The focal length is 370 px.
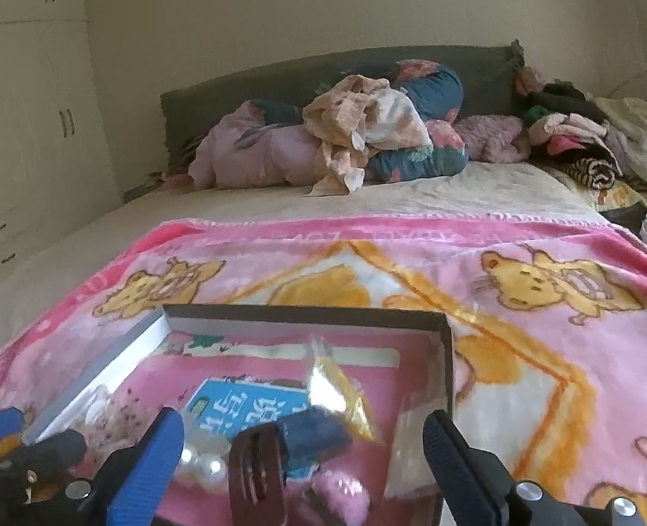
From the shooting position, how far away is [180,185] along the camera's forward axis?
71.31 inches

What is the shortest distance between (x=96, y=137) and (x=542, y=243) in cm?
303.7

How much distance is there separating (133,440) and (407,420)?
18.4 centimetres

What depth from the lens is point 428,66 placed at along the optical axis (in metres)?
1.23

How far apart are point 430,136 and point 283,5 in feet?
5.19

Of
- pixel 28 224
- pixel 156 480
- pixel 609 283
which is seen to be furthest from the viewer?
pixel 28 224

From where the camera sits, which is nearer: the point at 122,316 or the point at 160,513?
the point at 160,513

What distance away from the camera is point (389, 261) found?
51.8 cm

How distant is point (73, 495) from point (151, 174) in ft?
9.46

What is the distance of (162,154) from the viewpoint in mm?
2470

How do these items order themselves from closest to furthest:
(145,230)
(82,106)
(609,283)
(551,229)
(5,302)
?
(609,283) → (551,229) → (5,302) → (145,230) → (82,106)

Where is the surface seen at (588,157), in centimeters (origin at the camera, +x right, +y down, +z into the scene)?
(105.6, -46.4, 116.7)

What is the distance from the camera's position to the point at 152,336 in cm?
36.7

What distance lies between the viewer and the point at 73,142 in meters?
2.22

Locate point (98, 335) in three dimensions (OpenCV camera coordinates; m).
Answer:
(-0.293, 0.086, 0.412)

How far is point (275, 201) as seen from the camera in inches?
42.45

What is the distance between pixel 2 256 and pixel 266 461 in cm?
247.3

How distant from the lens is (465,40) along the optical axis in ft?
5.70

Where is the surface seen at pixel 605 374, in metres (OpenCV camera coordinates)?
(0.245, 0.084, 0.240)

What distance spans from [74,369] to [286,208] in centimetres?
70.3

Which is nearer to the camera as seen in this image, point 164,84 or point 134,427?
point 134,427

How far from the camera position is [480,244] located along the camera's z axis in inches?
21.19

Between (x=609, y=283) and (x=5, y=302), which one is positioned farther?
(x=5, y=302)
